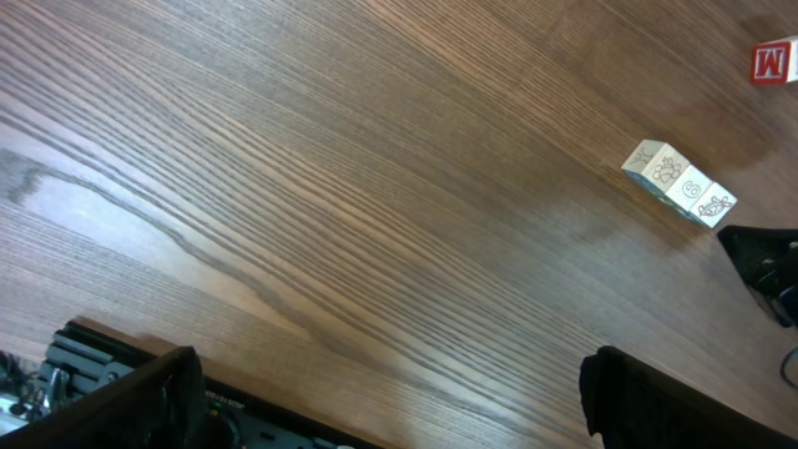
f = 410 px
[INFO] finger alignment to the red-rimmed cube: right by 29 cm / up by 4 cm
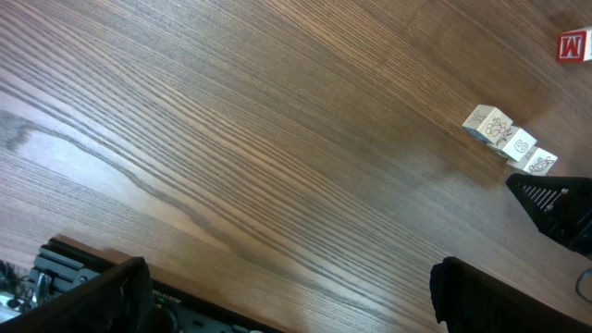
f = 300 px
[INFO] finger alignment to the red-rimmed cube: right by 30 cm / up by 5 cm
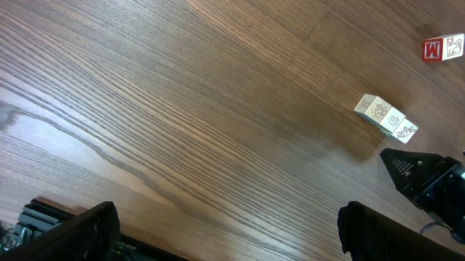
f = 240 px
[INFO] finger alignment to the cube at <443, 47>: right by 29 cm / up by 4 cm
